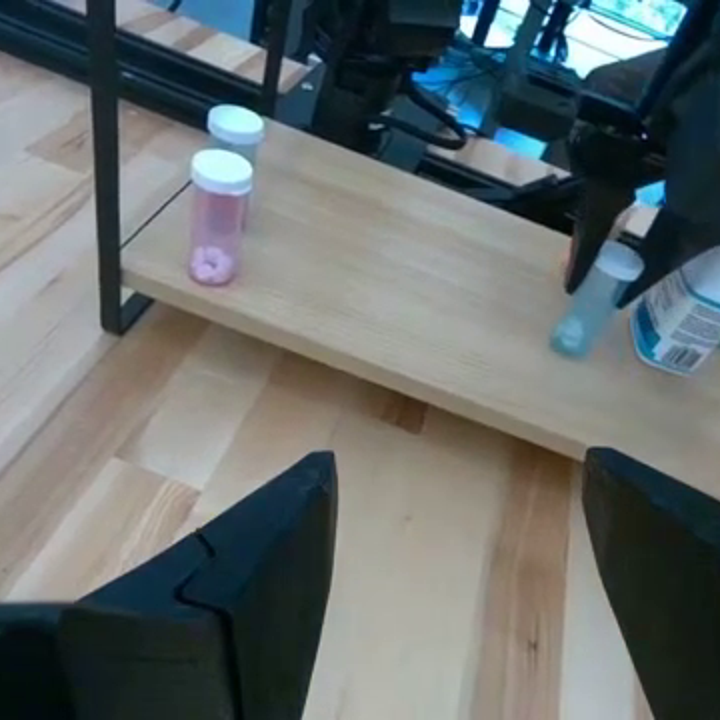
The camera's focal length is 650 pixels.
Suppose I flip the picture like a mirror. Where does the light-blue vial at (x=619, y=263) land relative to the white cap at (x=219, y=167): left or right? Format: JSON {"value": "left"}
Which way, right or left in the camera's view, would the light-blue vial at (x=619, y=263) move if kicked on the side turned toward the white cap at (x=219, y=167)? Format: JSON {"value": "right"}
